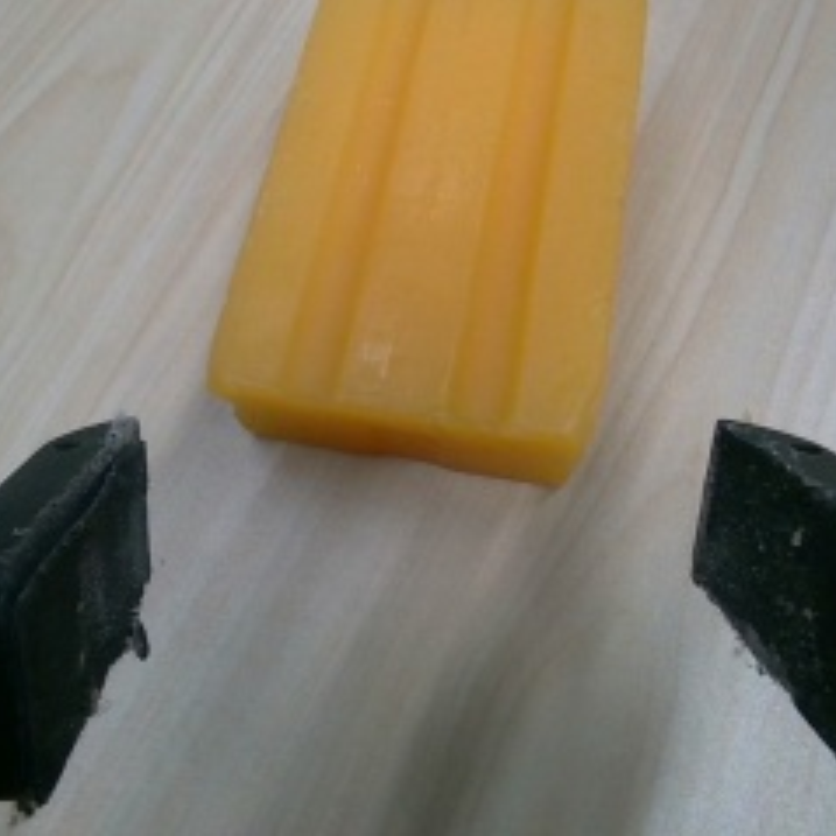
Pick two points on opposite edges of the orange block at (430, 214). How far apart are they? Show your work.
Actual size ~ 6.8 cm
Edges: (261, 186), (619, 246)
Size in the image = sqrt((619 - 261)**2 + (246 - 186)**2) = 363 px
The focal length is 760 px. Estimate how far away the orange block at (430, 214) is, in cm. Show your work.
Distance from the camera = focal length * actual size / size in the image = 760 * 6.8 / 363 = 14.2 cm
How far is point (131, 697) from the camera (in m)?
0.152
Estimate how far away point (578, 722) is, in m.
0.138
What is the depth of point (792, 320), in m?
0.158
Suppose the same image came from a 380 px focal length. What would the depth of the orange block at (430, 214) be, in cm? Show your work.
Distance from the camera = focal length * actual size / size in the image = 380 * 6.8 / 363 = 7.1 cm
